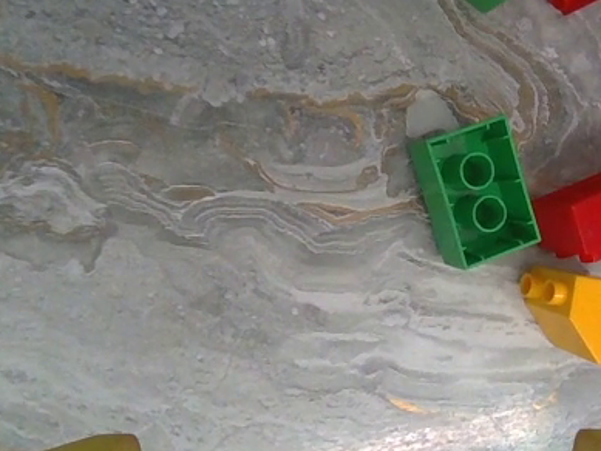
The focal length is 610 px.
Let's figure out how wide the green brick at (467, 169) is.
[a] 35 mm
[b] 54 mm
a
